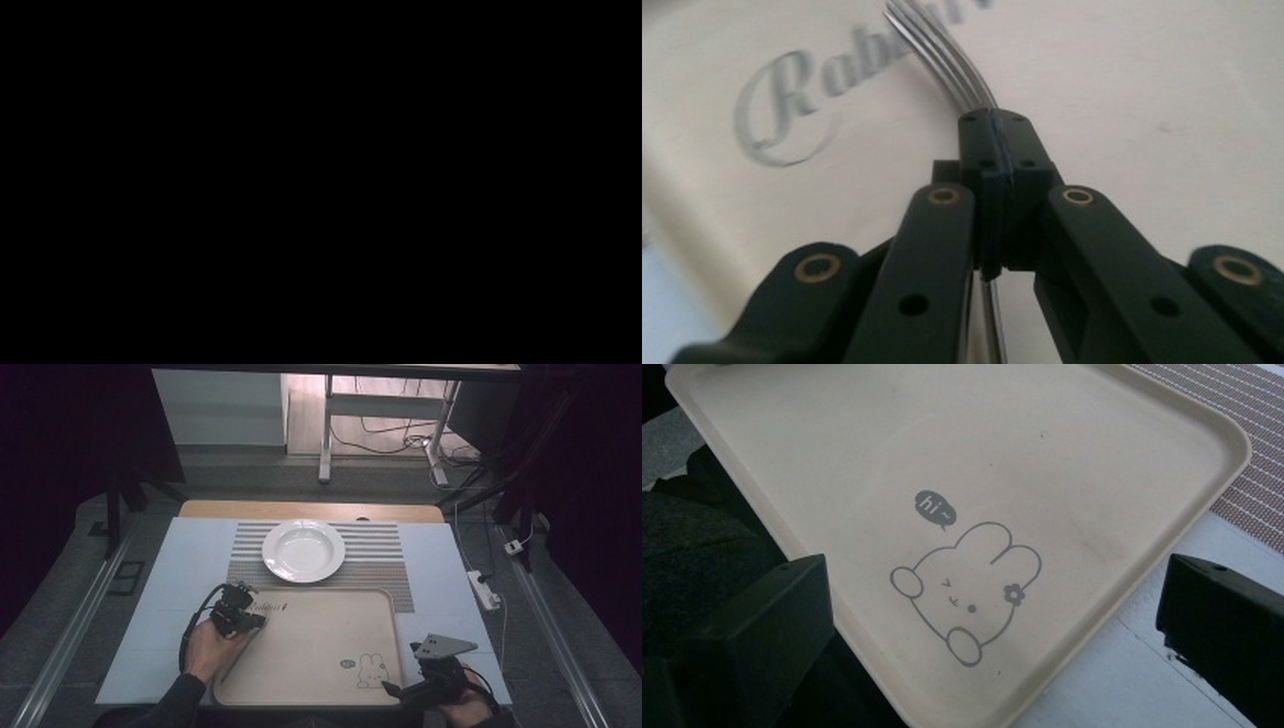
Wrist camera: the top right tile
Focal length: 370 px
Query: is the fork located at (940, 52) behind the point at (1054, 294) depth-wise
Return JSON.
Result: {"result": true}
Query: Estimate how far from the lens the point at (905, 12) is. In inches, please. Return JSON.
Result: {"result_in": 5.0}
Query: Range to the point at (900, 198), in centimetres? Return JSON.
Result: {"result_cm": 12.0}
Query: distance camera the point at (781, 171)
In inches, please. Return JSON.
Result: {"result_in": 4.5}
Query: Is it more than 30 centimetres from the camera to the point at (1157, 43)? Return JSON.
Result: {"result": false}
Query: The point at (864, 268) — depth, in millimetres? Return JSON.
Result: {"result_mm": 66}
